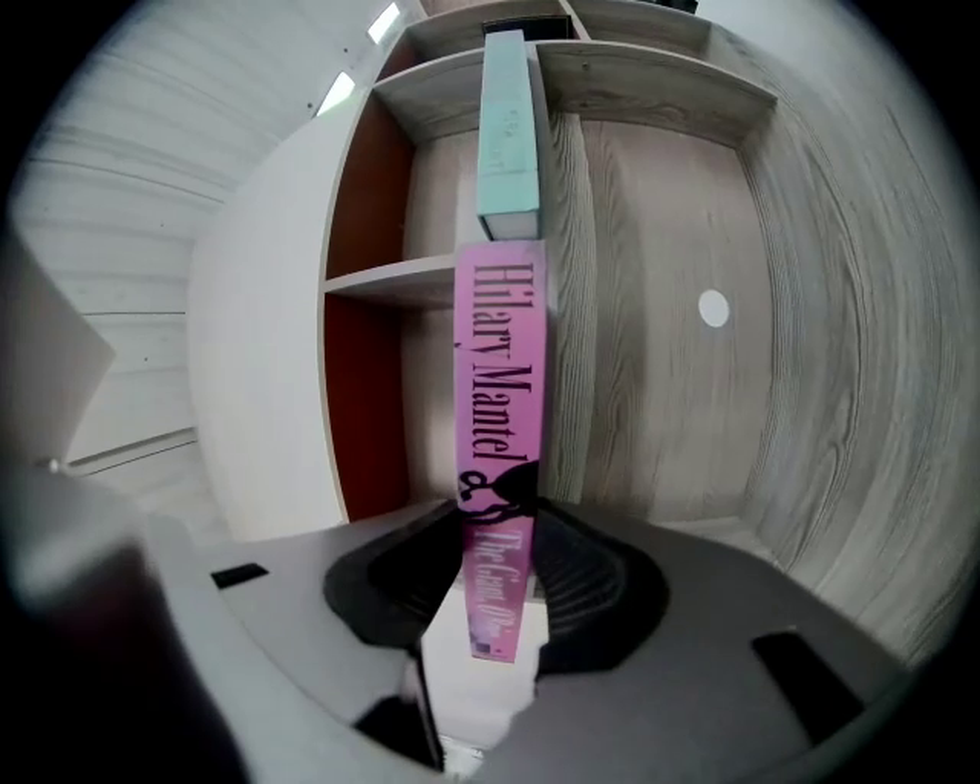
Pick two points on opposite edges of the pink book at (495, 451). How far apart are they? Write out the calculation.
Real span ≈ 3.5 cm
Opposite edges: (457, 451), (539, 451)
Span in pixels = 539 − 457 = 82 px
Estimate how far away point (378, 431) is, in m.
0.282
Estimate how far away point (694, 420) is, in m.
0.246
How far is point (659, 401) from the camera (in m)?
0.255
